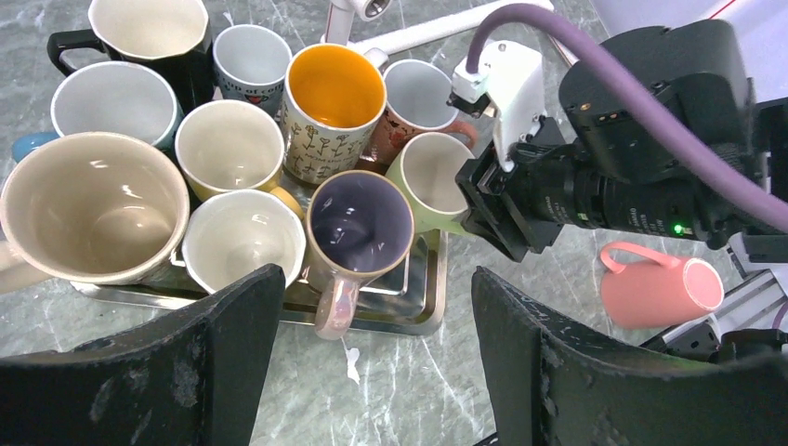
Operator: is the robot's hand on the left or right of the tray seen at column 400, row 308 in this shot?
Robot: left
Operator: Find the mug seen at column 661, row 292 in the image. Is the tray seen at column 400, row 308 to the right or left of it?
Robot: left
